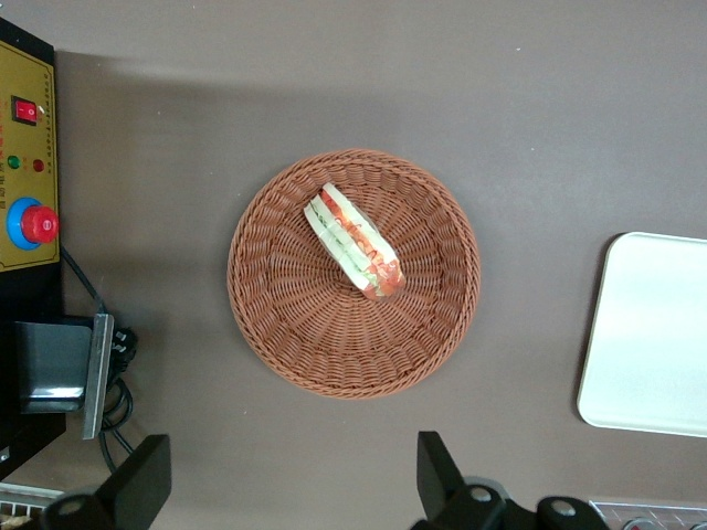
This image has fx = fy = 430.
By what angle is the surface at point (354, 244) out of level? 46 degrees
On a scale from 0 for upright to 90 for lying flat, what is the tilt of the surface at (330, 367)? 41 degrees
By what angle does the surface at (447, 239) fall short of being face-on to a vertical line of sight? 62 degrees
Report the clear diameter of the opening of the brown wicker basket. 276 mm
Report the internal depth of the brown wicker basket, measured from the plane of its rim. 45 mm
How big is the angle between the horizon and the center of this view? 83 degrees
